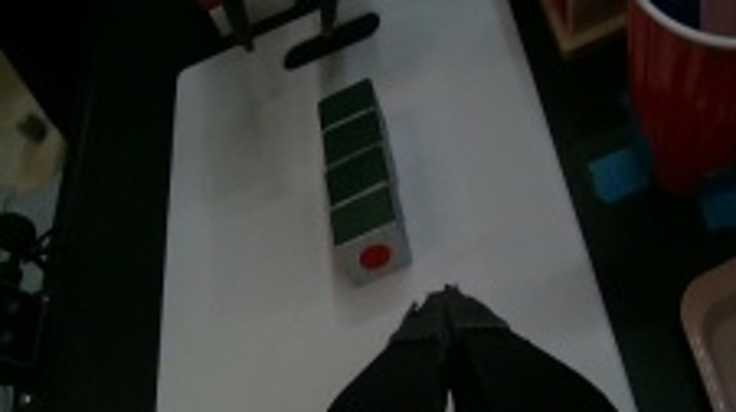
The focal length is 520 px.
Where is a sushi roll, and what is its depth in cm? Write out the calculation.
Position in the image: (358, 181)
Opposite edges: (327, 188), (395, 175)
Span in pixels = √((395 − 327)² + (188 − 175)²) = 69 px
True span ≈ 3.8 cm
Depth = focal length × true span / span in pixels = 520 × 3.8 / 69 = 28.6 cm
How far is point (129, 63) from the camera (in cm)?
47.6
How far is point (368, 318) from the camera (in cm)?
29.4
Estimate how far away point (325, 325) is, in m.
0.30
